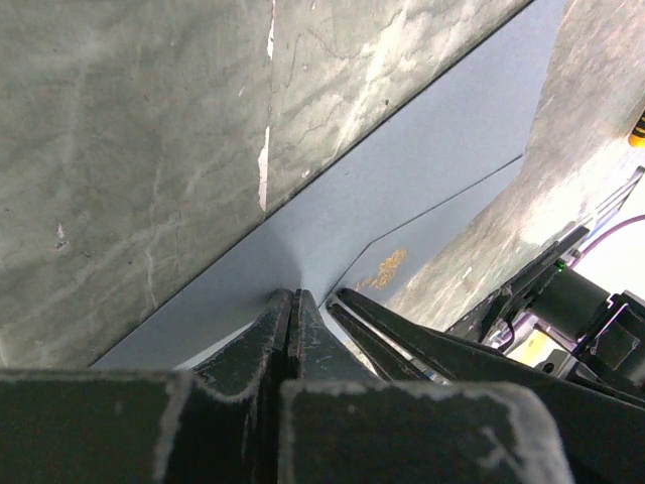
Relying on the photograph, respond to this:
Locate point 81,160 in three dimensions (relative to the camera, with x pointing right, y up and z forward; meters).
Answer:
(-0.044, 0.015, 0.078)

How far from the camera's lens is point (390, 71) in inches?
4.85

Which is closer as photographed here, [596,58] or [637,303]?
[596,58]

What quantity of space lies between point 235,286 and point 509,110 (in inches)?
5.61

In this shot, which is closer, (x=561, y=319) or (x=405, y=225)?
(x=405, y=225)

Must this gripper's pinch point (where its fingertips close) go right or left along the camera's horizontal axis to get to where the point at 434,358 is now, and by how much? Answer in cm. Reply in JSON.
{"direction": "right", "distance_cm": 4.7}

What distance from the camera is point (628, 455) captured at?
10.9 centimetres

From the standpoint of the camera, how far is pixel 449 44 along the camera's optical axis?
0.135 metres

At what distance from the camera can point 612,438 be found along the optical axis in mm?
113

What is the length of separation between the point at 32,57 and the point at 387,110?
9.4cm

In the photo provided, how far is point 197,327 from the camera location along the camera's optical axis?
0.129 m

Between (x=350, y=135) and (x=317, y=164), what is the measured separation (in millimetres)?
13

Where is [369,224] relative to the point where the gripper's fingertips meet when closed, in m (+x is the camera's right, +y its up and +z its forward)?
(0.027, 0.025, 0.015)

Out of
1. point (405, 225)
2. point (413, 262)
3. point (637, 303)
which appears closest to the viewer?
point (405, 225)

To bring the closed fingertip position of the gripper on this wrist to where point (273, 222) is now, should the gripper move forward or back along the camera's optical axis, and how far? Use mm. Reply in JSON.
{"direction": "back", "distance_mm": 24}

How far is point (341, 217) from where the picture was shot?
14.8 centimetres

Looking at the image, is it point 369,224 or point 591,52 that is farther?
point 591,52

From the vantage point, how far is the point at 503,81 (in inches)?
6.80

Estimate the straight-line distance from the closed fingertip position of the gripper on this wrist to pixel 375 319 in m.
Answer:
0.033

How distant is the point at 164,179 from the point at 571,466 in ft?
0.412

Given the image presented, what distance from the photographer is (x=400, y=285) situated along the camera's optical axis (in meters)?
0.222

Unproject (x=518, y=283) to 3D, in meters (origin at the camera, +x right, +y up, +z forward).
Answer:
(0.189, -0.040, 0.422)

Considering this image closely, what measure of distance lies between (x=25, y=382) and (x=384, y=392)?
0.094 ft

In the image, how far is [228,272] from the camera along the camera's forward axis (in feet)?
0.407

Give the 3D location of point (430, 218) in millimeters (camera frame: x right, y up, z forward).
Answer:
(49, 11, 199)

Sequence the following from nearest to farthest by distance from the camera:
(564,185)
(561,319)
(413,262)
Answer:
(413,262) → (564,185) → (561,319)
